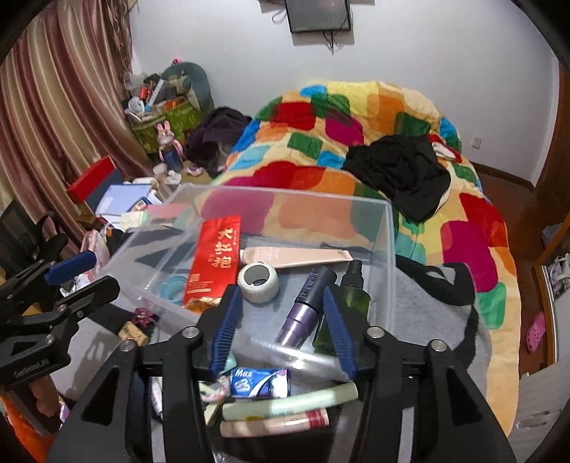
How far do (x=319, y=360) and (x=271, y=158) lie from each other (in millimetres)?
544

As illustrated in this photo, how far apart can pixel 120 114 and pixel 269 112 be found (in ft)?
5.085

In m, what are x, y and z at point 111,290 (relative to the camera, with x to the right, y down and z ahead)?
(-0.118, 0.038, 0.117)

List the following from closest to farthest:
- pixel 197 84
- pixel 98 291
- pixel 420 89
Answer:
pixel 98 291 < pixel 420 89 < pixel 197 84

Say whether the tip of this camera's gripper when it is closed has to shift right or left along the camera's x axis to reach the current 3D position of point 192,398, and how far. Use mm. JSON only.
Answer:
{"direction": "left", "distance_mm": 25}

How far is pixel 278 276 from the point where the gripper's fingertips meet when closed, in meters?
0.109

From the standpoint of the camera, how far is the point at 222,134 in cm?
82.6

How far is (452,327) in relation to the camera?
15.7 centimetres

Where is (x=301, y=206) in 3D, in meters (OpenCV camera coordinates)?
(0.022, -0.032, 0.235)

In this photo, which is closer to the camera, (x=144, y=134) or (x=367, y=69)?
(x=367, y=69)

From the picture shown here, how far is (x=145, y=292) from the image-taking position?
152mm

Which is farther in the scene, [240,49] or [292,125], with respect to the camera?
[240,49]

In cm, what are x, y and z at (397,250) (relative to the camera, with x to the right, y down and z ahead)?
(23.7, 2.8, 40.3)

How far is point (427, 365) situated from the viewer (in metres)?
0.055

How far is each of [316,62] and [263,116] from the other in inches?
37.45

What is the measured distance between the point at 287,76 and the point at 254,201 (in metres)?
1.535

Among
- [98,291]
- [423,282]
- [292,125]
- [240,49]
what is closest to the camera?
[98,291]

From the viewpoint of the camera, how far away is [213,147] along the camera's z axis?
881 mm

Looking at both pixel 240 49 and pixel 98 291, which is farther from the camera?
pixel 240 49

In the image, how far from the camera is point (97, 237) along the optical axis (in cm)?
59.5

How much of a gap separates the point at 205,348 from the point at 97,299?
10.5 centimetres

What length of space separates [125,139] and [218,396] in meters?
1.960

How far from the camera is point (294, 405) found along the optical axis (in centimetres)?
13.0

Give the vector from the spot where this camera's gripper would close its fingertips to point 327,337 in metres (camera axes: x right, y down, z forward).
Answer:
(0.034, 0.039, 0.022)

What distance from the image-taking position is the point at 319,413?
0.404 ft

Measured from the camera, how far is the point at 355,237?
0.237 metres

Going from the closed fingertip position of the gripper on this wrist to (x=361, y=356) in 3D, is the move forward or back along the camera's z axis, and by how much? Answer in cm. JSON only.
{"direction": "back", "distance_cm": 6.3}
